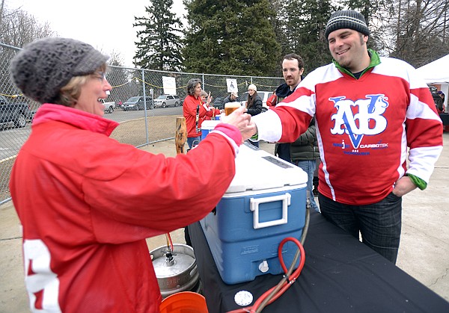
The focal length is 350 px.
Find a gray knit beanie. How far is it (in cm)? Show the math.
Location: (52, 66)
Opposite edges: (12, 79), (99, 51)
Apparent size = √((99 - 12)² + (79 - 51)²) = 91 px
Actual size ≈ 27.3 cm
Distance from the camera = focal length · actual size / apparent size = 350 · 27.3 / 91 = 105.0 cm
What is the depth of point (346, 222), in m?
1.86
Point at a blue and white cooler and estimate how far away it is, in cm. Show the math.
Location: (257, 217)
Opposite edges: (234, 283), (278, 157)
Apparent size = √((278 - 234)² + (283 - 157)²) = 133 px
Actual size ≈ 53.0 cm
Distance from the camera = focal length · actual size / apparent size = 350 · 53.0 / 133 = 139.5 cm
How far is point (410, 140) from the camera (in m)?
1.76
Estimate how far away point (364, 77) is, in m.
1.71
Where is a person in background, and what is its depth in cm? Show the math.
Location: (361, 133)
Opposite edges: (337, 12), (391, 261)
Apparent size = √((391 - 337)² + (261 - 12)²) = 255 px
Actual size ≈ 125.1 cm
Distance from the camera = focal length · actual size / apparent size = 350 · 125.1 / 255 = 171.7 cm
